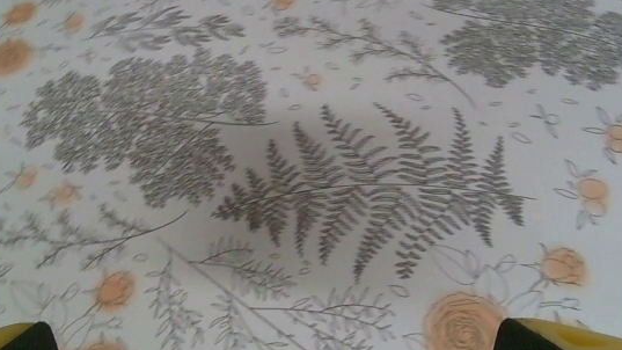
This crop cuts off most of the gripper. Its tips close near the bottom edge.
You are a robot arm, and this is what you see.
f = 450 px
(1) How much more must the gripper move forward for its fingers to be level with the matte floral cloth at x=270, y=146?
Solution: 16.9 cm
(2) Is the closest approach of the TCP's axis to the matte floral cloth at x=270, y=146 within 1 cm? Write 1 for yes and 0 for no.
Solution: 0
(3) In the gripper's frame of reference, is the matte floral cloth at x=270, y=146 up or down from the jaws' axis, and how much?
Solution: 2.5 cm down
